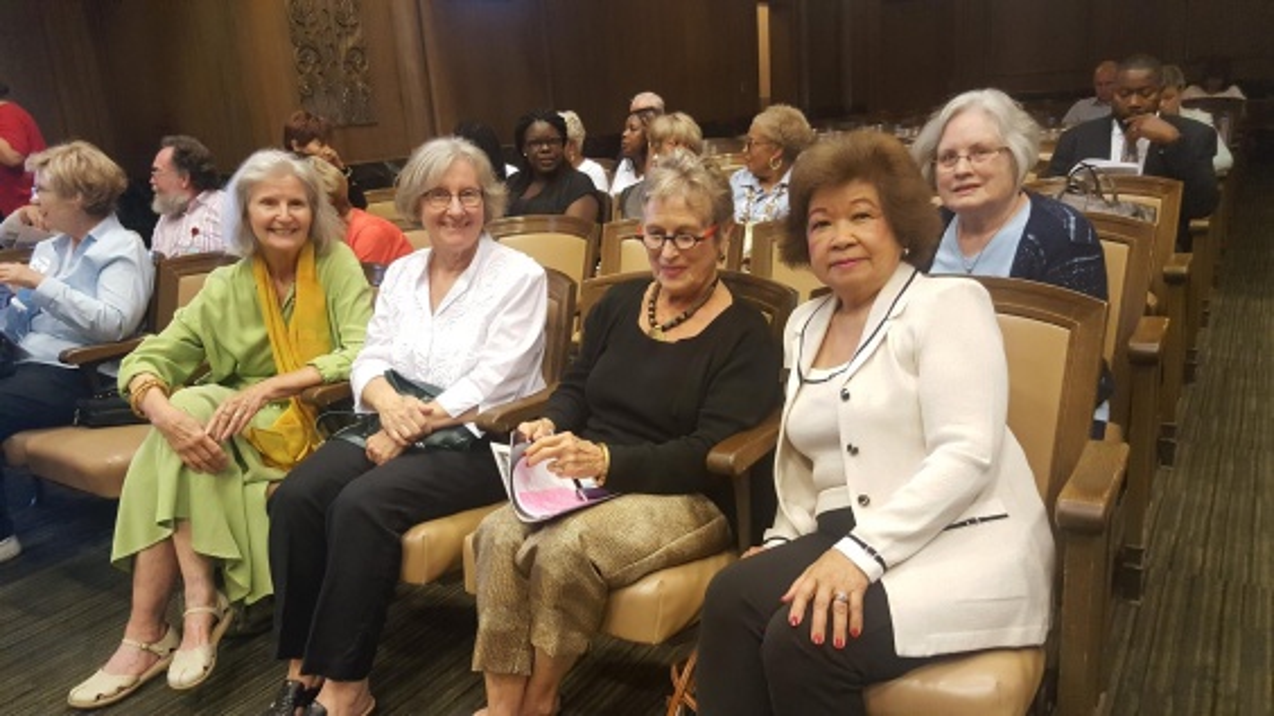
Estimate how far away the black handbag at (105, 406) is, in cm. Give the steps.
Edge pixels: (74, 423), (144, 419)
Physical span: about 21.0 cm
Apparent span = sqrt((144 - 74)^2 + (423 - 419)^2) = 70 px
Focal length: about 980 px
Distance from the camera = focal length * physical span / apparent span = 980 * 21.0 / 70 = 294.0 cm
